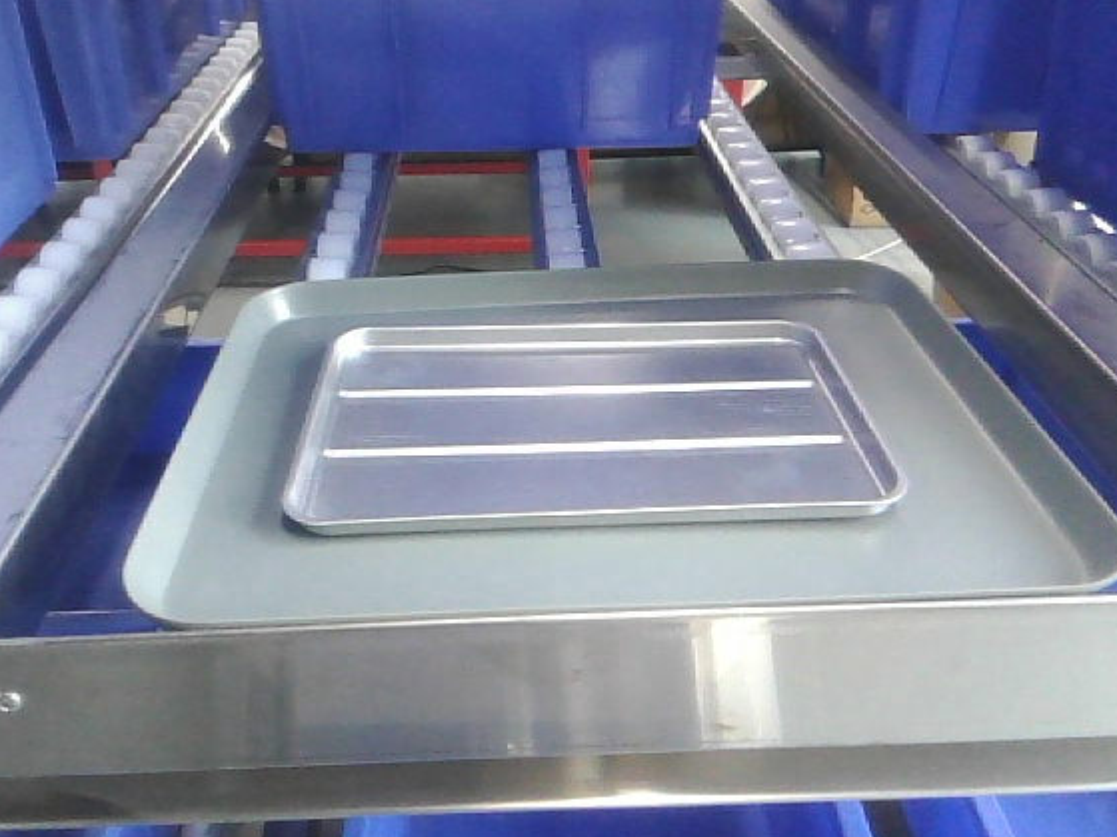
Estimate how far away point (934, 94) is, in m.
0.747
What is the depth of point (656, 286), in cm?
52.8
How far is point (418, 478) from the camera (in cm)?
39.4
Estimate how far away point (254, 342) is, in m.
0.495
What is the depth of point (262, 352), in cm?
49.2
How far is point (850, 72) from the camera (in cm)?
83.2
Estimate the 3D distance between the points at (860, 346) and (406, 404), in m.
0.224
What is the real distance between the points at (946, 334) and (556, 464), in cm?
20.7
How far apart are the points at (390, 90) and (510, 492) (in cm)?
44.4
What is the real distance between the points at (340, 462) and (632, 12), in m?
0.452
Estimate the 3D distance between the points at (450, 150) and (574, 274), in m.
0.269
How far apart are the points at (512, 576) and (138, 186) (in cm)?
52.3
